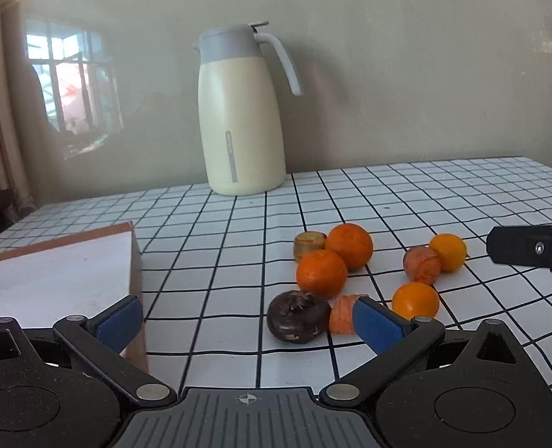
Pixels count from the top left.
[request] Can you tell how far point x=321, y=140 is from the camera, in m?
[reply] 0.611m.
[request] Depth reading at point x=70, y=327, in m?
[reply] 0.080m.
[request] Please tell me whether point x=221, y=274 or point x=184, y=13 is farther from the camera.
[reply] Point x=184, y=13.
